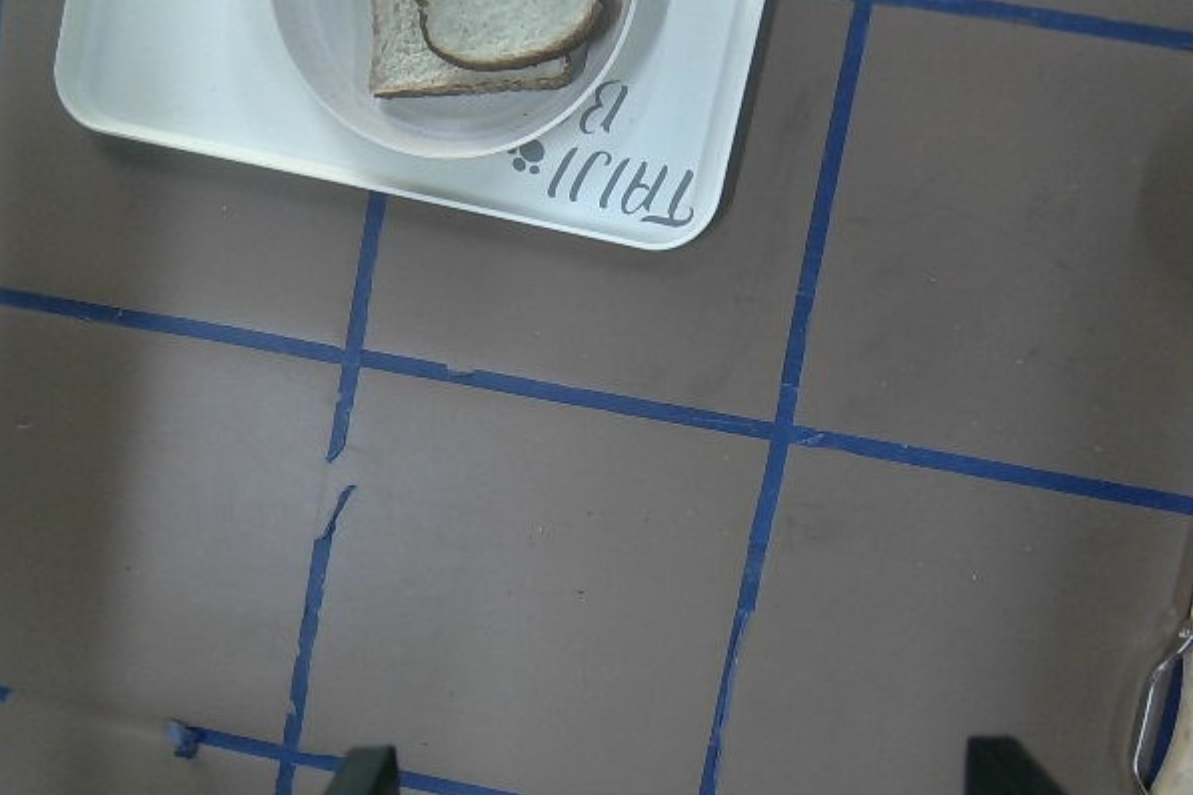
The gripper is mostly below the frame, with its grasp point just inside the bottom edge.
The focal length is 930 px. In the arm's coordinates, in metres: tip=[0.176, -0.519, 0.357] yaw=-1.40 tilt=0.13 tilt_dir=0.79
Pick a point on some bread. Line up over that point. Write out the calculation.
Bread: at (498, 6)
Spot straight below the gripper: (680, 525)
Offset right in the picture: about -0.087 m
Offset up in the picture: about 0.269 m
Picture right, in the arm's axes = (cos(yaw), sin(yaw)) = (cos(-1.40), sin(-1.40)) = (0.170, -0.985)
Picture up, in the arm's axes = (-sin(yaw), cos(yaw)) = (0.985, 0.170)
Move = offset right * picture right + offset up * picture up = -0.087 * (0.170, -0.985) + 0.269 * (0.985, 0.170) = (0.250, 0.131) m
New position = tip + move = (0.176, -0.519) + (0.250, 0.131) = (0.426, -0.388) m
Distance to move = sqrt(0.250^2 + 0.131^2) = 0.282 m
Lined up to begin with (within 0.02 m)? 0.282 >= 0.02, so no
